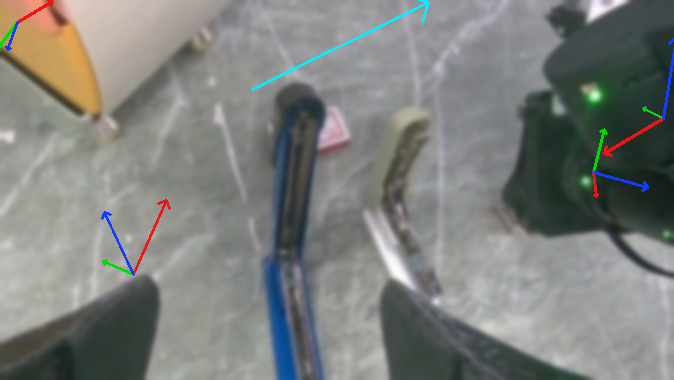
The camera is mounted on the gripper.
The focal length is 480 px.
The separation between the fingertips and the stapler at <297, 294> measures 22.3 centimetres.
